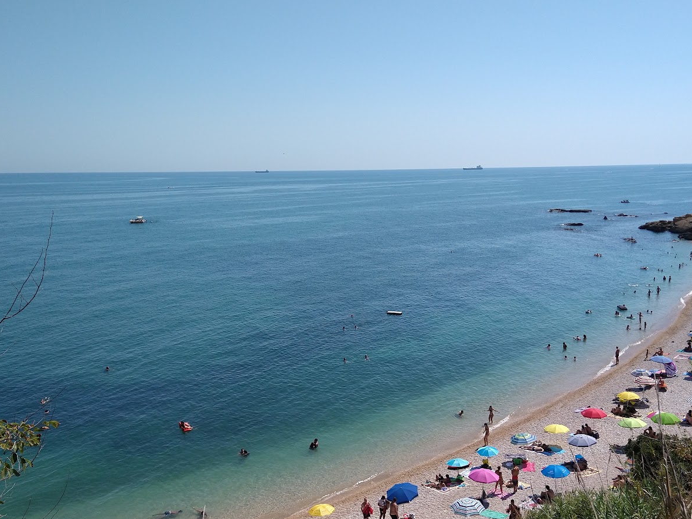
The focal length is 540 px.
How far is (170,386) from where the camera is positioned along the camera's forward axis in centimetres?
3482

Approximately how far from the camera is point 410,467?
2661 cm

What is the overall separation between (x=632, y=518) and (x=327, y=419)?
2163 centimetres

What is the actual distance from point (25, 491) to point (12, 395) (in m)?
10.2

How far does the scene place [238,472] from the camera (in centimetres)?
2602

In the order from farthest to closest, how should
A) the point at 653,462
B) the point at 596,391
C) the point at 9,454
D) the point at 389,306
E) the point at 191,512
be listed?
the point at 389,306, the point at 596,391, the point at 191,512, the point at 653,462, the point at 9,454

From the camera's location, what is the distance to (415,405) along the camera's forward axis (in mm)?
32861

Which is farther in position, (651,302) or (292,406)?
(651,302)

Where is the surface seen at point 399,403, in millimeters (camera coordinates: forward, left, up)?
(33025, -3395, -9072)

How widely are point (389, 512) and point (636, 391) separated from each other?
19751 mm

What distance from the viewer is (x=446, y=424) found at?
3082 centimetres

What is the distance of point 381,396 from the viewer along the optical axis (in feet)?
111

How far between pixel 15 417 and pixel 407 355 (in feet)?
82.8

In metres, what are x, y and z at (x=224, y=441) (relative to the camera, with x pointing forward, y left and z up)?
(28.52, 6.54, -9.87)

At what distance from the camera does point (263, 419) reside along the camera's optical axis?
30.7 metres

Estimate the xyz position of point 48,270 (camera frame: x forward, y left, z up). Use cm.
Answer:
(6779, 3680, -161)

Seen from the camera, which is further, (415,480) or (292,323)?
(292,323)

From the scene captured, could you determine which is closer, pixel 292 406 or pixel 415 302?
pixel 292 406

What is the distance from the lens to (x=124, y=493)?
80.0ft

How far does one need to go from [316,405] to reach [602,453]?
15997 millimetres

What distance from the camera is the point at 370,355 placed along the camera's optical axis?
132 ft

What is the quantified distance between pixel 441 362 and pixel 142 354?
2217 centimetres

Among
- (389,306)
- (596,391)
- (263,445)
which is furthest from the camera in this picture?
(389,306)
